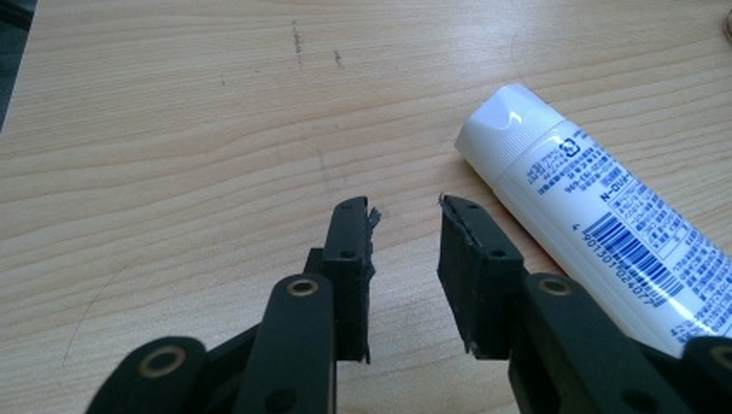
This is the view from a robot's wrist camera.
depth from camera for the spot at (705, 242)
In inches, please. Around 5.0 inches.
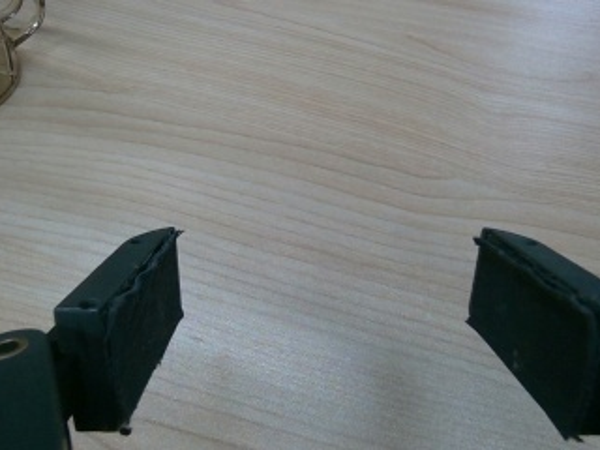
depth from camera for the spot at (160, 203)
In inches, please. Around 6.5 inches.
